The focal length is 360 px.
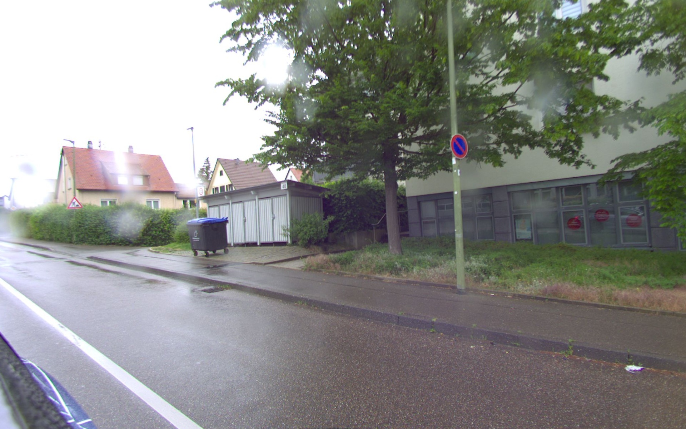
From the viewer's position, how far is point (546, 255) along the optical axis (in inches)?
343

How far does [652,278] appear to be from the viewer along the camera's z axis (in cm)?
600

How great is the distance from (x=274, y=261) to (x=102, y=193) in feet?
123

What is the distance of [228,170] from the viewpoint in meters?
54.4

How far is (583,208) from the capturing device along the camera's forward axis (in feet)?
33.2

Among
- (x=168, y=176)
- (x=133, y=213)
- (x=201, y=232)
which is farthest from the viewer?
(x=168, y=176)

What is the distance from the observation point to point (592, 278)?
5.93 meters

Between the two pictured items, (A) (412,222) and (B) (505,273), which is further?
(A) (412,222)

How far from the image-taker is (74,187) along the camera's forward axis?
38134 millimetres

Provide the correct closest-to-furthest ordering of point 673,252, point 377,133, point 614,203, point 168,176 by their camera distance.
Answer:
point 377,133, point 673,252, point 614,203, point 168,176

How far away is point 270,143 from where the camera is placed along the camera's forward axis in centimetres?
978

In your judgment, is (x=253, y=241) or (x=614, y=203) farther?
(x=253, y=241)

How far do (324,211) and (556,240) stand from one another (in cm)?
849

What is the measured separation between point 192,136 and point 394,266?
16.0 metres

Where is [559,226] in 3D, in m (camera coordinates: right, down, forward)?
(6.71, 0.38, 10.79)

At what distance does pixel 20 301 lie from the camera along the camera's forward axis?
6.75 m

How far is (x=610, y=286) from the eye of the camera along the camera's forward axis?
5469mm

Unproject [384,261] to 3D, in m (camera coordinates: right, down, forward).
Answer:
(1.13, 1.11, 8.52)

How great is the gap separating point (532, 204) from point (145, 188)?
42.6 meters

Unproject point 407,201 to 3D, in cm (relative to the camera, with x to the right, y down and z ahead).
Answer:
(264, -43, 1346)

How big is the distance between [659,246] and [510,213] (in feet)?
11.9

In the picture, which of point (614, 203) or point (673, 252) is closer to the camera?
point (673, 252)

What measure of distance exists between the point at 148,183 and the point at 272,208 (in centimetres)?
3615
